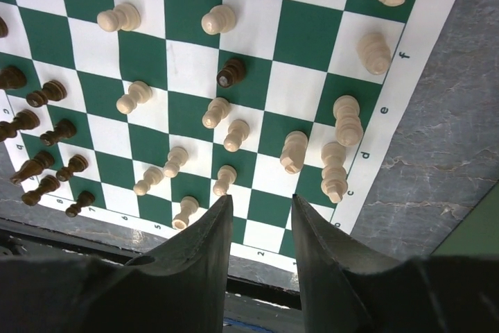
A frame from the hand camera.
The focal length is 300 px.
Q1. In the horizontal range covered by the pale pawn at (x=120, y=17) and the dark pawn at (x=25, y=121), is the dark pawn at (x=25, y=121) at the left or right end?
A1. Left.

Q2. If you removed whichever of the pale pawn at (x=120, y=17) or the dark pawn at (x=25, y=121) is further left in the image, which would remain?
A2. The pale pawn.

